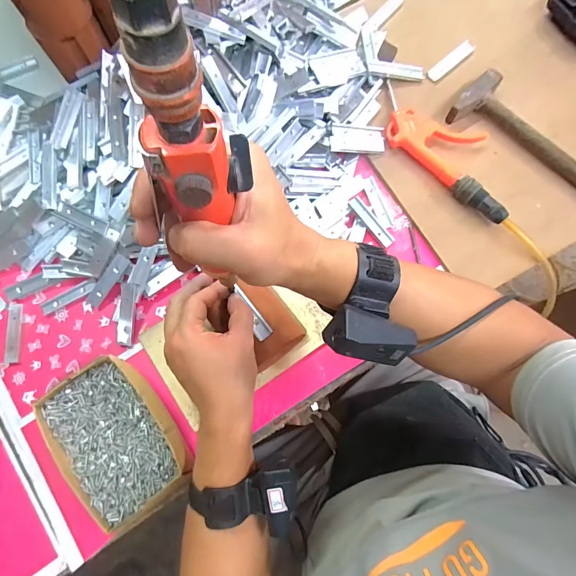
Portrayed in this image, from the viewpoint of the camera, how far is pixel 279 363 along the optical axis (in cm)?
43.8

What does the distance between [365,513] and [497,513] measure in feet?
0.46

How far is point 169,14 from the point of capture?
4.84 inches

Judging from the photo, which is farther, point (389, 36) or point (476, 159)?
point (389, 36)

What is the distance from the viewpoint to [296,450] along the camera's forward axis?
51.2 centimetres

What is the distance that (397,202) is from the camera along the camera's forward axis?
19.40 inches

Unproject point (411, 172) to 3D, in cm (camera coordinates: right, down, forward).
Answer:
(16.8, -15.4, 49.7)

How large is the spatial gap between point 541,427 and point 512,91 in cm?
47.1

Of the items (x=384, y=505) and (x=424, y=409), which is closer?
(x=384, y=505)

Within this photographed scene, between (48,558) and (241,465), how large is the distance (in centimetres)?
28.6

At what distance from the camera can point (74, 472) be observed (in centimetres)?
36.4

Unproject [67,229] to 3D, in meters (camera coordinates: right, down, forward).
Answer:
(-0.294, -0.075, 0.474)

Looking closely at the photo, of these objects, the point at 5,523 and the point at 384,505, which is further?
the point at 5,523

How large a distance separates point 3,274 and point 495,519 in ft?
2.03

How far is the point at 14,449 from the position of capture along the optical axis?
40.8cm

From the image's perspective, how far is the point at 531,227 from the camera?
0.47 meters

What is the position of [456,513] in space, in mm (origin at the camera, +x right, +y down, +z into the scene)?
(142, 191, 275)

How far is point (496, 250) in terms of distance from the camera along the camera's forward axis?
0.45m

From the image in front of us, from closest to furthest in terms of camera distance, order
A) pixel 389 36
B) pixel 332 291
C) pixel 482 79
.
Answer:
pixel 332 291 < pixel 482 79 < pixel 389 36

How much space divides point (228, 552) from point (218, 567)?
1.4 cm

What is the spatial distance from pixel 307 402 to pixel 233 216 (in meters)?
0.28

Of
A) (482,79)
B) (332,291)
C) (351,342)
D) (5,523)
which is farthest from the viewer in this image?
(482,79)

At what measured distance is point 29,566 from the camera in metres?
0.37
